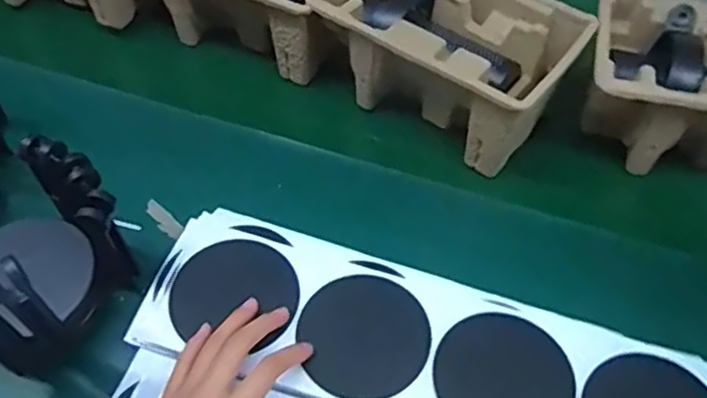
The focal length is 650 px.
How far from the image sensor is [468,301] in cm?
48.5

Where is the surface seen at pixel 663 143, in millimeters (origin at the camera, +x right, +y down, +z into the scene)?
(268, -48, 564)

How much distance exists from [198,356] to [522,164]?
0.343 m

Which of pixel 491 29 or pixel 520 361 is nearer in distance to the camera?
pixel 520 361

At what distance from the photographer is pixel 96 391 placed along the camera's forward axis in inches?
18.49

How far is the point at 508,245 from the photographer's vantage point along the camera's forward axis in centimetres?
55.1

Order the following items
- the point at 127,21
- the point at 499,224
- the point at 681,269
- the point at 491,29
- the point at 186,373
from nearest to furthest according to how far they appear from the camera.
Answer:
the point at 186,373 < the point at 681,269 < the point at 499,224 < the point at 491,29 < the point at 127,21

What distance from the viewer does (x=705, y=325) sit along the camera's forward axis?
47.6cm

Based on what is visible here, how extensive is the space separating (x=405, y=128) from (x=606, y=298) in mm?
242

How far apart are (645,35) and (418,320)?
350 millimetres

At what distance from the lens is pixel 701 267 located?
0.485 metres

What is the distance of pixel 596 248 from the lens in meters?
0.527

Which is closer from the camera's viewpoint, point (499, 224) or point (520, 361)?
point (520, 361)

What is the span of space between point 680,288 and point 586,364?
101 millimetres

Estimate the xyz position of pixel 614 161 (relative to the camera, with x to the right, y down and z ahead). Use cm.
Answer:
(24.5, -3.5, 61.3)

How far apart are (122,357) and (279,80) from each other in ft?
1.077

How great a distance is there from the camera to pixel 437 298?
48.5 centimetres

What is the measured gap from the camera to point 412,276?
500 mm

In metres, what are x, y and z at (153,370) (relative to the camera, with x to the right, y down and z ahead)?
(-0.142, 0.122, 0.464)

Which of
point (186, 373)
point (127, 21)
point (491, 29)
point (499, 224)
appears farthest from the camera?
point (127, 21)

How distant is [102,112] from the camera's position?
635 millimetres

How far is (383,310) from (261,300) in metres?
0.089

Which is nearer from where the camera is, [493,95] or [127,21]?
[493,95]
